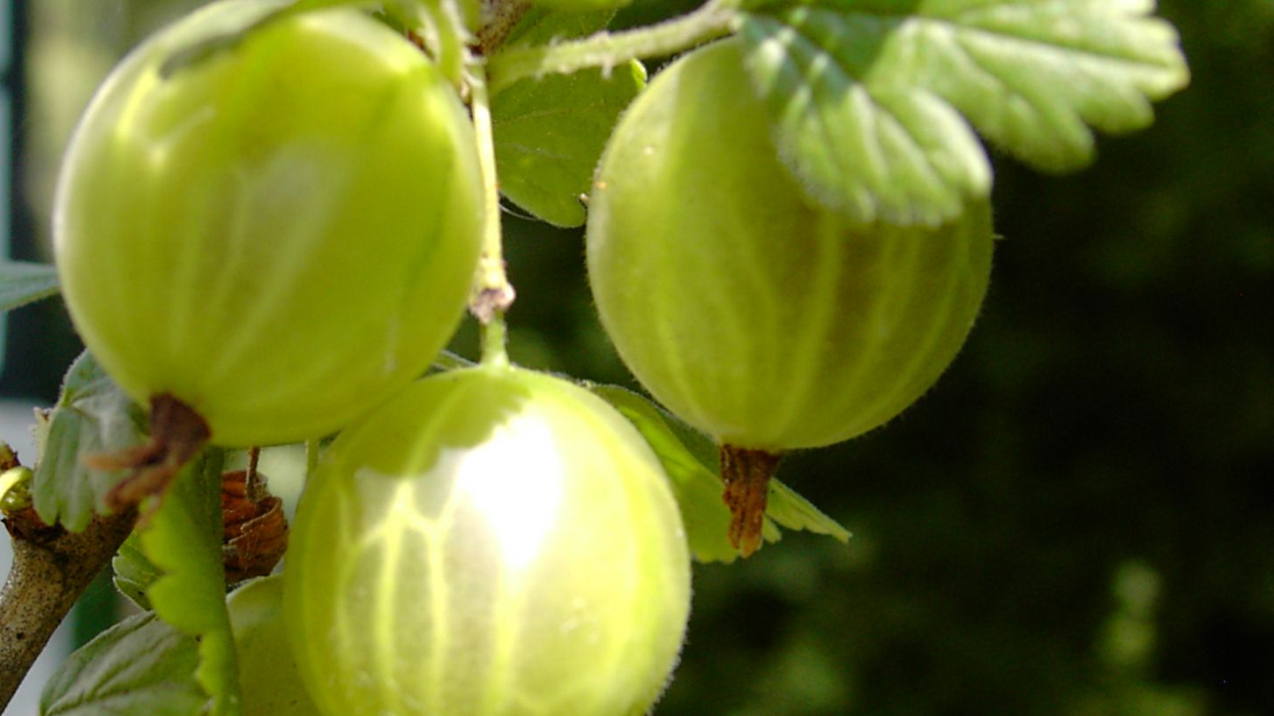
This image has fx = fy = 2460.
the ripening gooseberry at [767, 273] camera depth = 10.9 centimetres
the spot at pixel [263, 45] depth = 9.6 centimetres
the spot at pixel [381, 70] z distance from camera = 9.8 centimetres
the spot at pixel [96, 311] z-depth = 9.8 centimetres
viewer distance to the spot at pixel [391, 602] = 10.2 centimetres
